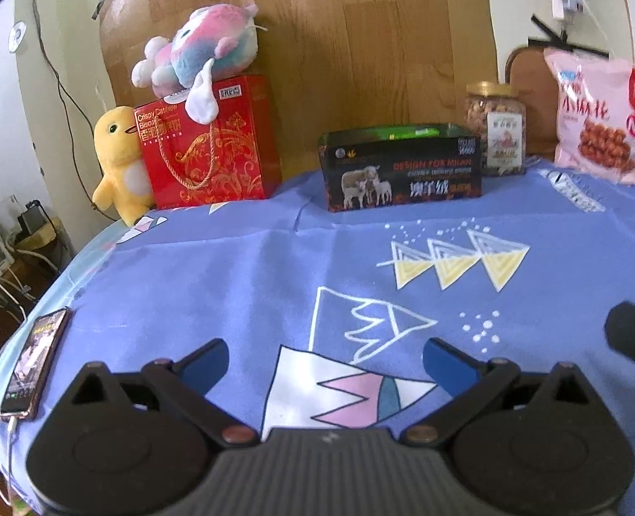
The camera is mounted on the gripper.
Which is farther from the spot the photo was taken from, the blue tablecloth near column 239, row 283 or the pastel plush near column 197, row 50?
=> The pastel plush, it's more distant.
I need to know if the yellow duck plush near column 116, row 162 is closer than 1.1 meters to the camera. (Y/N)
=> Y.
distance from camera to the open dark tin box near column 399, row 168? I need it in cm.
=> About 35.4 centimeters.
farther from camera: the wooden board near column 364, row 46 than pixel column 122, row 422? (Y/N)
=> Y.
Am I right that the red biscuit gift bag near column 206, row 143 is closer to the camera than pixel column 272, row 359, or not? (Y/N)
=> N.
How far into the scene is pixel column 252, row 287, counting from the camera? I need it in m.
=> Close to 0.273 meters.
